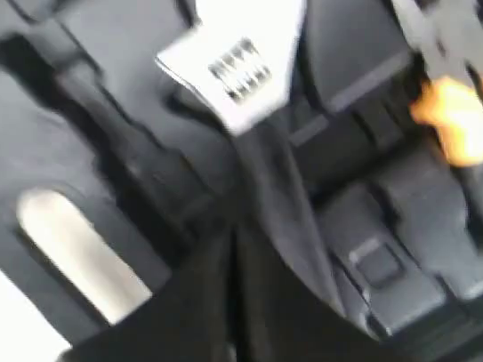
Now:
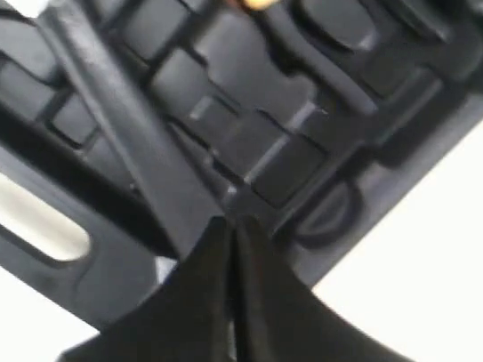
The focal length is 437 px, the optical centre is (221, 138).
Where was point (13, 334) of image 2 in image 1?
out of view
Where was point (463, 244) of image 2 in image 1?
out of view
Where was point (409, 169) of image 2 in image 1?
out of view
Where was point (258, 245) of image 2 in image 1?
on the gripper
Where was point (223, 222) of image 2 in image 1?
on the gripper
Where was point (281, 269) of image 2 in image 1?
on the gripper
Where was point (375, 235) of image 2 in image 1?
out of view
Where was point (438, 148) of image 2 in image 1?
out of view
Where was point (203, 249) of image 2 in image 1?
on the gripper
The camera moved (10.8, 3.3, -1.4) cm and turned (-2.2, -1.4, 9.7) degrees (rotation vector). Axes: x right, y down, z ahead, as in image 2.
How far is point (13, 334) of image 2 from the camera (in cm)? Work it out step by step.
Same point in image 1: out of view, so can't triangulate
Depth by eye ≈ 22.3 cm
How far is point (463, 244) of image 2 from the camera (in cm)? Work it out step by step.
Same point in image 1: out of view, so can't triangulate
Depth by eye ≈ 22.1 cm
